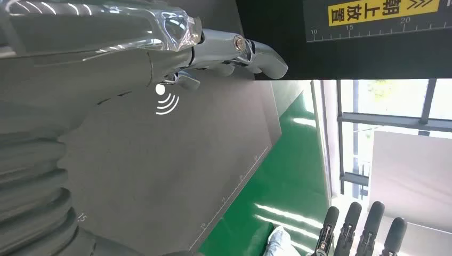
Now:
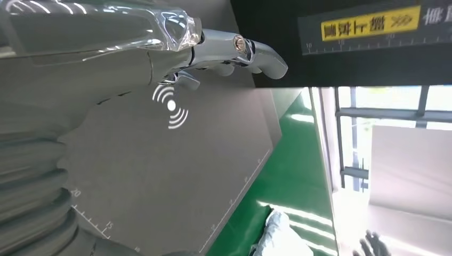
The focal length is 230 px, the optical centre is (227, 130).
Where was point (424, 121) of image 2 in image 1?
[427, 130]
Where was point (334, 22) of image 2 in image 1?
[343, 5]
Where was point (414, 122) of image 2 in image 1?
[417, 130]
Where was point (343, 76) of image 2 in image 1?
[350, 67]
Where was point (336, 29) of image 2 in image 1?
[344, 13]
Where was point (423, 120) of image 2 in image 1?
[426, 129]
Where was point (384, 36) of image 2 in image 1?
[398, 19]
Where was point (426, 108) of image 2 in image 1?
[430, 116]
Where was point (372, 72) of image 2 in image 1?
[382, 62]
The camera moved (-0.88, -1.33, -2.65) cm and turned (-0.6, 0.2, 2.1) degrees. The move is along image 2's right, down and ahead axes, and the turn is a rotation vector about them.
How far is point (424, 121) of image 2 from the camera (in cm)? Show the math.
Match in image 1: (427, 130)
Lens distortion: small
Corrected for the turn = (427, 130) rotated by (0.6, -0.2, -2.1) degrees = (425, 120)
Shift in x = 425 − 424 = 1 px, too small to triangulate
Estimated depth ≈ 219.1 cm
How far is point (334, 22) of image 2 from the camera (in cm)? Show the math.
Match in image 1: (343, 5)
Lens distortion: small
Corrected for the turn = (343, 5) rotated by (0.6, -0.2, -2.1) degrees = (338, -2)
Shift in y = -2 − 22 = -24 px
Pixels from centre = -2 − 130 = -132 px
Depth = (focal length × move down − pixels from centre × move ahead) ÷ shift = (230 × (-1.33) − (-132) × (-2.65)) ÷ (-24) = (-305.9 − 349.8) ÷ (-24) = -655.7 ÷ (-24) = 27.3 cm
